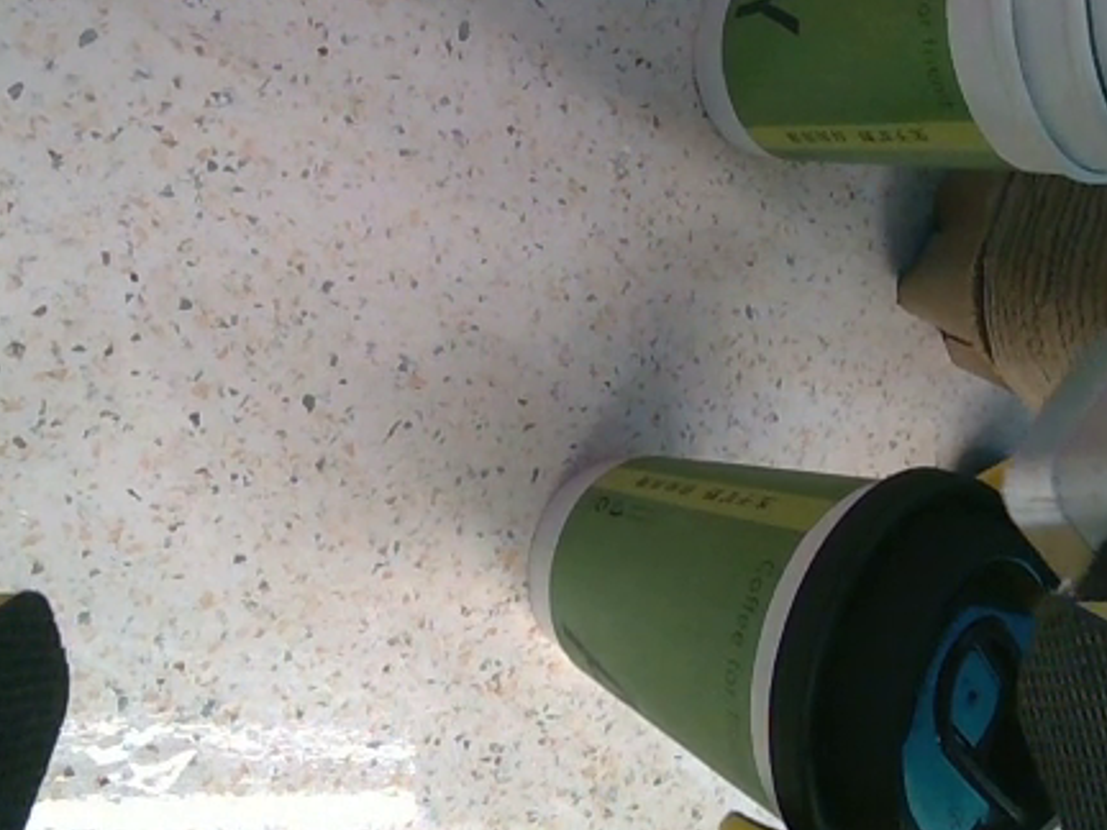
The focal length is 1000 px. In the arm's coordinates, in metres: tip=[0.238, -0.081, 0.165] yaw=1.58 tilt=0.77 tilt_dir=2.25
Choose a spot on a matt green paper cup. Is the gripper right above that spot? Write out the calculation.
Matt green paper cup: at (803, 623)
Going straight down, the gripper lands at: (117, 425)
Error right in the picture ≈ 0.102 m
Error up in the picture ≈ -0.035 m
Picture right, in the arm's axes = (cos(yaw), sin(yaw)) = (cos(1.58), sin(1.58)) = (-0.009, 1.000)
Picture up, in the arm's axes = (-sin(yaw), cos(yaw)) = (-1.000, -0.009)
Move = error right × picture right + error up × picture up = 0.102 × (-0.009, 1.000) + (-0.035) × (-1.000, -0.009) = (0.034, 0.102) m
New position = tip + move = (0.238, -0.081) + (0.034, 0.102) = (0.272, 0.021) m
Distance to move = √(0.034² + 0.102²) = 0.108 m
Lined up (within 0.02 m)? 0.108 ≥ 0.02, so no
